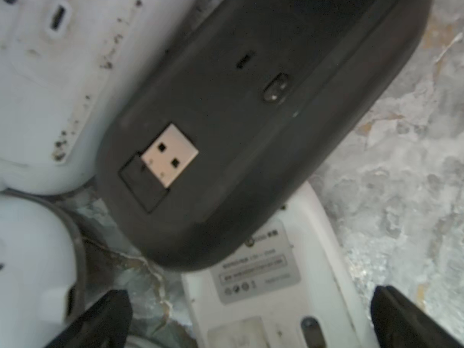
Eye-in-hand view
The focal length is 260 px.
What two moves in the plane perpendicular to the gripper's axis would put the TCP in line with the black mouse at <266, 94>? Answer in cm.

0.4 cm to the right, then 6.9 cm up.

In 3D, how far are the fingertips from the white mouse at <279, 314>? Answer in cm.

1.8 cm.

How deep is the black mouse at <266, 94> relative to the fingertips, in the gripper's pointing direction? Answer in cm.

0.8 cm.

